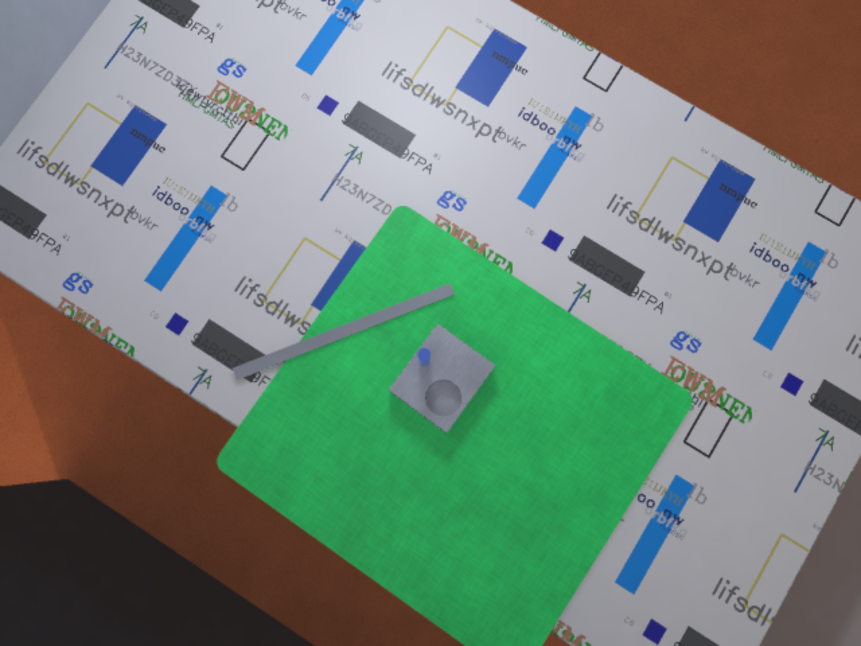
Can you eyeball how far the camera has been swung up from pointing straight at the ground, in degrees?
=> 9
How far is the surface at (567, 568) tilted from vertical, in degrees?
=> 90
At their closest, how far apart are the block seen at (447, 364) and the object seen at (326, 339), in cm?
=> 2.5
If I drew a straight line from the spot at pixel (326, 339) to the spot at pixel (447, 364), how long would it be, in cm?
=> 12.7
